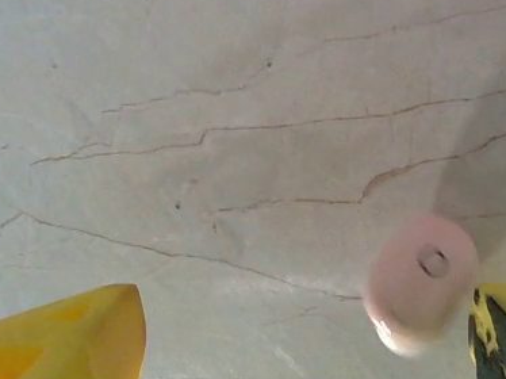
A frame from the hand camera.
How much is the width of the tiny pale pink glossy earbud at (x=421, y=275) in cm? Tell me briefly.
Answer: 1.5 centimetres
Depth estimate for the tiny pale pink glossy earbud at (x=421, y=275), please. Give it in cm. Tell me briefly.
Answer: Around 8.9 centimetres.
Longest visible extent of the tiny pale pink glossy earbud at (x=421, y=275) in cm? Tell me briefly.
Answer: Estimated 2.4 centimetres.
